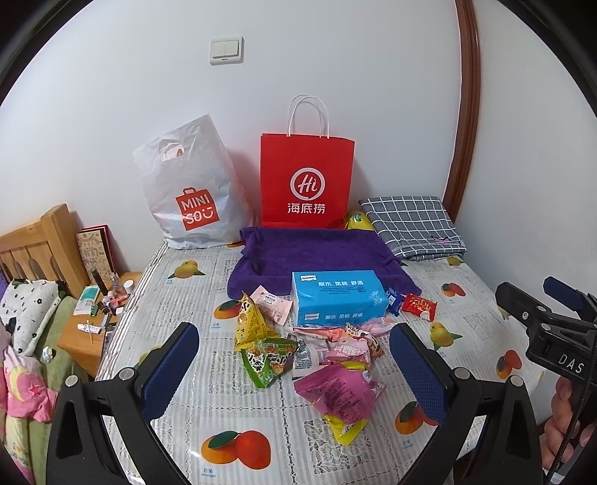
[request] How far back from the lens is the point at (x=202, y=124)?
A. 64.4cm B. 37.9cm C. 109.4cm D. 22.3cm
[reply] B
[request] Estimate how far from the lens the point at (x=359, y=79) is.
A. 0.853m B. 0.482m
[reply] B
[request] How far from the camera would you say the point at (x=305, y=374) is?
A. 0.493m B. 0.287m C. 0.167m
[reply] B
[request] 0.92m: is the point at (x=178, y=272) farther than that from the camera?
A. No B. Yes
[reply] A
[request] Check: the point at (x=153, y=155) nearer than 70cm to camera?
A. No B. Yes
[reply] B
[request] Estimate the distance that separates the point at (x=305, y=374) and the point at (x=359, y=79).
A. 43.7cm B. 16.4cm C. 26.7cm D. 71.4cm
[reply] D
